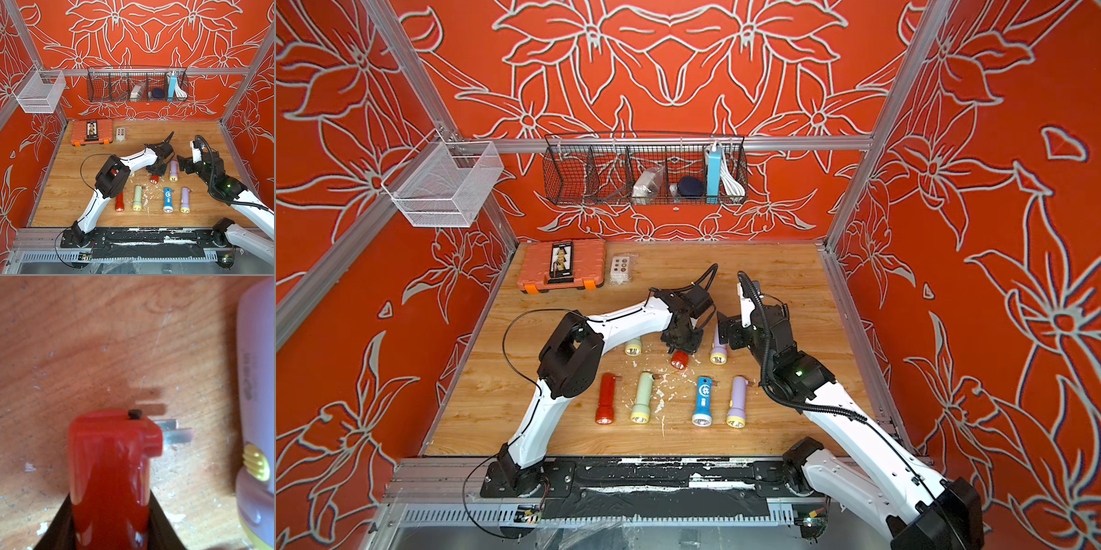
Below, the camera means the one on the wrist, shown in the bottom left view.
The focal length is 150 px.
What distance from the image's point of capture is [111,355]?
7.4 cm

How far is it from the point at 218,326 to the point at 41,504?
5.36 inches

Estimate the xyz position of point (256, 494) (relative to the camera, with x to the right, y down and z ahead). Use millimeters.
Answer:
(61, 40, 94)

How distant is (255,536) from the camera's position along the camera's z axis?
9.6 centimetres

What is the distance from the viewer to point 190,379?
0.289ft

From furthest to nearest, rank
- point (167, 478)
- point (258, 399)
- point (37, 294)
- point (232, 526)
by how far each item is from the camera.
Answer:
point (232, 526), point (167, 478), point (258, 399), point (37, 294)

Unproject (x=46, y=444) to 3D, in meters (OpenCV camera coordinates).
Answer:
(-0.050, 0.017, 0.078)

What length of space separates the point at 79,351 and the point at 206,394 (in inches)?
2.81

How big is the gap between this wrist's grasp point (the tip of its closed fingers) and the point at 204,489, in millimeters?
63

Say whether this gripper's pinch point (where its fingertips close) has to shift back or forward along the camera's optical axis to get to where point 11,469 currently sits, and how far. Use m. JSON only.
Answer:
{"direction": "back", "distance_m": 0.018}

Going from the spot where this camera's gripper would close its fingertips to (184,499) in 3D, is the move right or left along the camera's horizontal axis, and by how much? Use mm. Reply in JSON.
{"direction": "right", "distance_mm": 47}

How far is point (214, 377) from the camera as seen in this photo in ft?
0.299

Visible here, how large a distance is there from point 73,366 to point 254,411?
0.089 metres

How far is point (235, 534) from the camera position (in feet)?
0.441

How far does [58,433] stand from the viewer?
7.8 centimetres

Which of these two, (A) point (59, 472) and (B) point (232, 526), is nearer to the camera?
(A) point (59, 472)

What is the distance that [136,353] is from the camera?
7.7cm

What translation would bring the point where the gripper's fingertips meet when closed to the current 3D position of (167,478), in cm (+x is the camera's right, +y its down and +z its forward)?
(3.6, -0.9, 0.9)

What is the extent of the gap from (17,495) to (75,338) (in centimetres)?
9.1

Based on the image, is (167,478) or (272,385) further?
(167,478)

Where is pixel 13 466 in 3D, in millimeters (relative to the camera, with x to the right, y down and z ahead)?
(-70, 29, 77)

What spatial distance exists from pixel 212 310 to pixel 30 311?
0.085 m

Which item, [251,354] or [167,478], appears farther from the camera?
[167,478]

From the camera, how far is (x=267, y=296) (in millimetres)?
70

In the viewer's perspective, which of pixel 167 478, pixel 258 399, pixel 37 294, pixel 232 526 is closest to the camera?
pixel 37 294

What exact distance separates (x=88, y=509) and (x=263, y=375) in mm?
93

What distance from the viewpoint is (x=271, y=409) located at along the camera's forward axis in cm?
7.8
